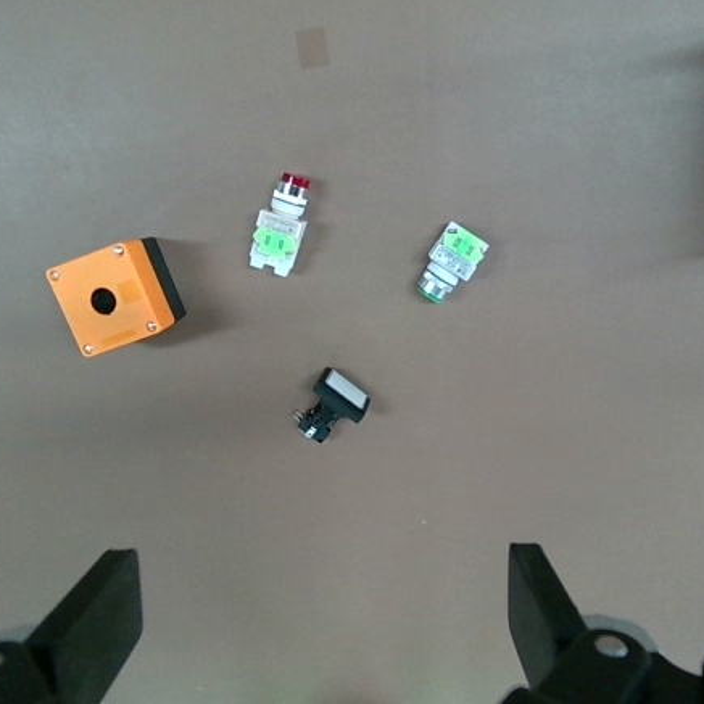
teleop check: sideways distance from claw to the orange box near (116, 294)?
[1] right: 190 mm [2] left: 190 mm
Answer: 2
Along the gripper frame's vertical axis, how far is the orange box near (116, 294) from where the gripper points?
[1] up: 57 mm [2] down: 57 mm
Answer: 1
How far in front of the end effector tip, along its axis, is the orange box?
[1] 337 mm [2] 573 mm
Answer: 1
